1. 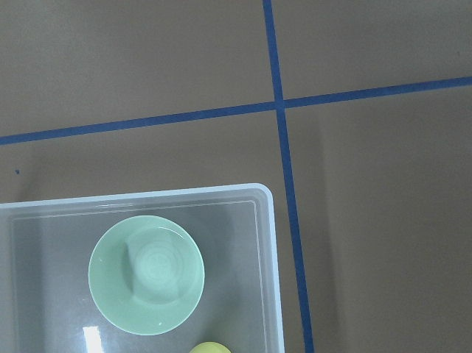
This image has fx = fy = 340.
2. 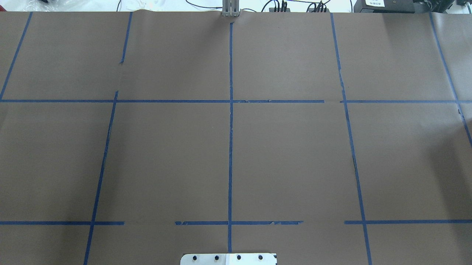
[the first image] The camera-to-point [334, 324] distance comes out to 376 millimeters.
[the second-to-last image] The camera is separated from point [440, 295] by 370 millimeters.
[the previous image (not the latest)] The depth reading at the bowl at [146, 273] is 390 millimeters.
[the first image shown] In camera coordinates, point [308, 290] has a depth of 380 millimeters.
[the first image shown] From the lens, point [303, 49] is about 392 millimeters away.
